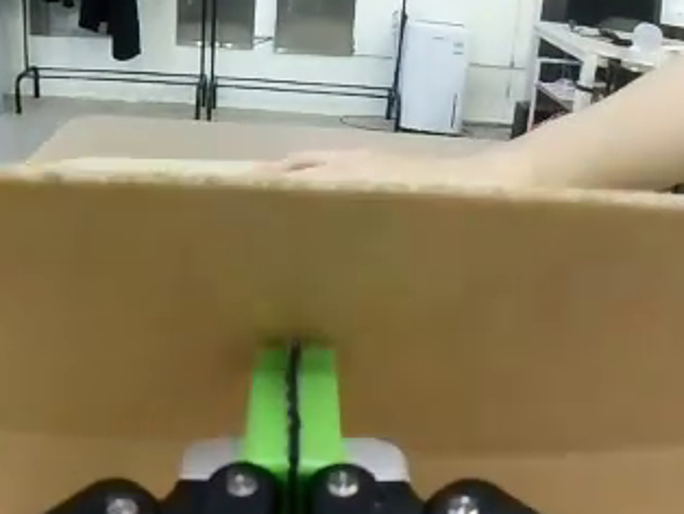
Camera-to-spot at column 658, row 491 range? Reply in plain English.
Its depth is about 0.24 metres.
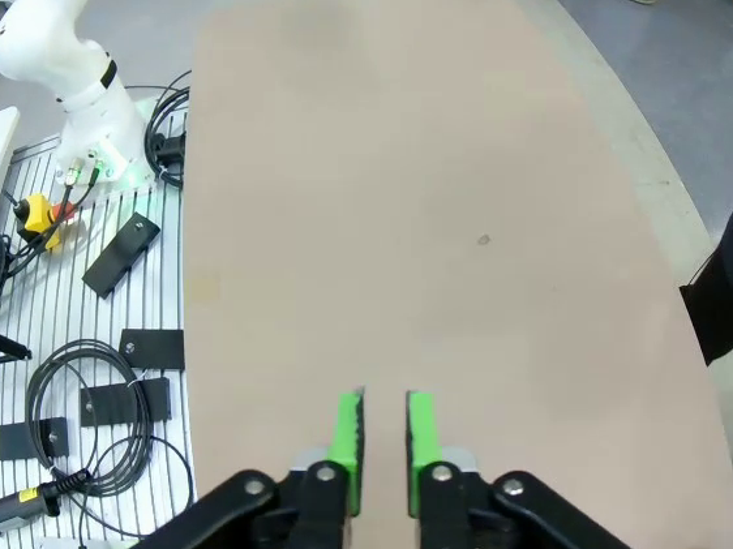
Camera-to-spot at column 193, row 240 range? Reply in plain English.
Its depth is about 0.54 metres.
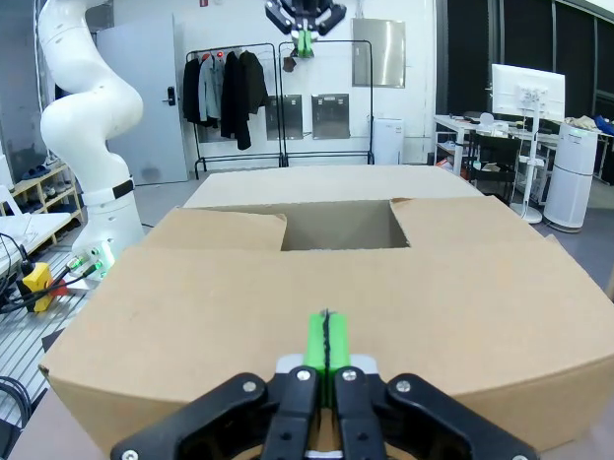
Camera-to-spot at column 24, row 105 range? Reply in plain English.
Its depth is about 2.36 metres.
